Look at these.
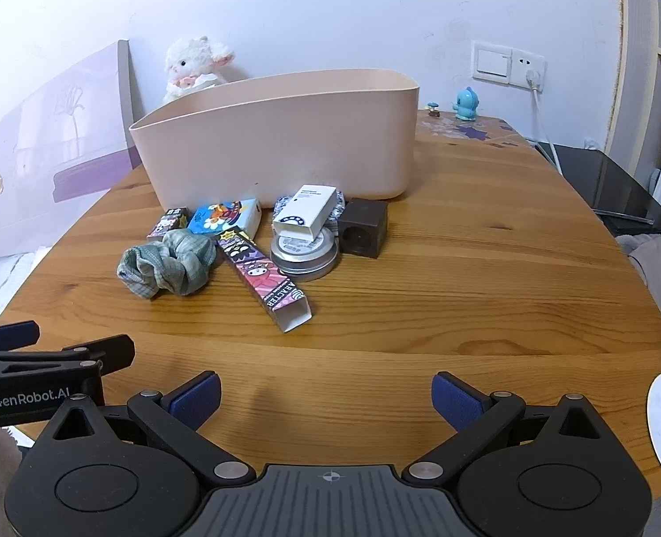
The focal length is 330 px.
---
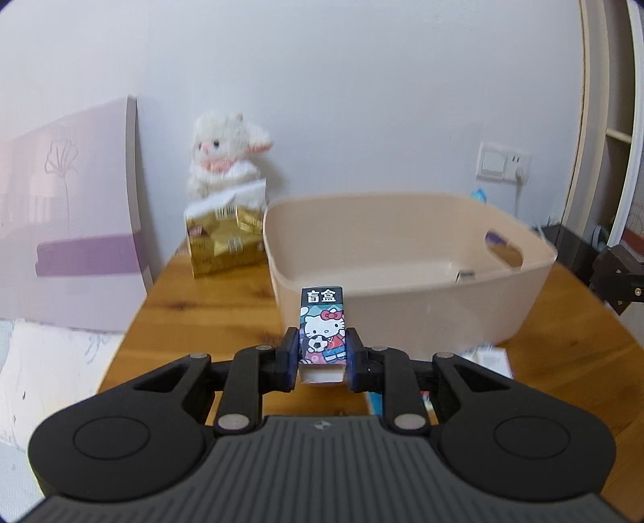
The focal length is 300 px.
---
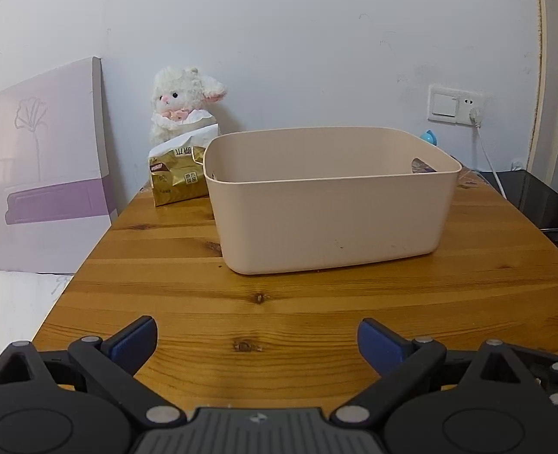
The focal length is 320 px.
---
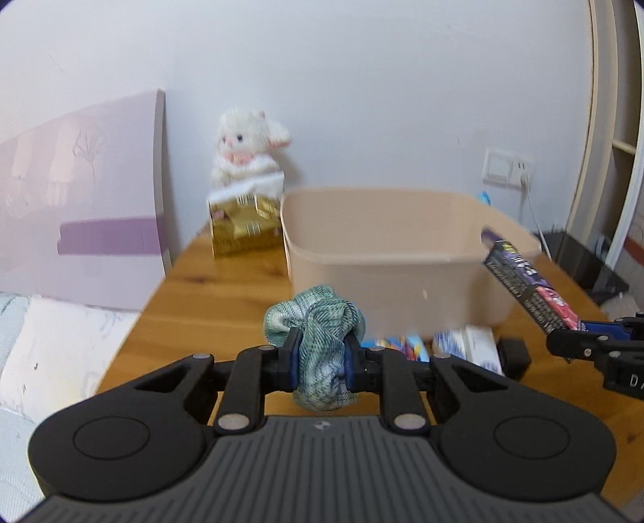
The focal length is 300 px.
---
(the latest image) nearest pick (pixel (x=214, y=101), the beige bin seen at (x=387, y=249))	beige bin seen at (x=387, y=249)
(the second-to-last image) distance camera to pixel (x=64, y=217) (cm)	68.7
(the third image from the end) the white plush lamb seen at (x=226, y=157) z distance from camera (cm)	47.9
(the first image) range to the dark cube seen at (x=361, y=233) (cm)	25.2
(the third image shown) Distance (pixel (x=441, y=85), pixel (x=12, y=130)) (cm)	109.5
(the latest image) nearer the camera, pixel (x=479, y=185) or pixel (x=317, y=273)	pixel (x=317, y=273)
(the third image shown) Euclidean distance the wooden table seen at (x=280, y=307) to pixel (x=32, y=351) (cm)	25.8
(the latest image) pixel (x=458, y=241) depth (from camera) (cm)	45.0
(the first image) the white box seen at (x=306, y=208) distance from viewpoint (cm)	25.8
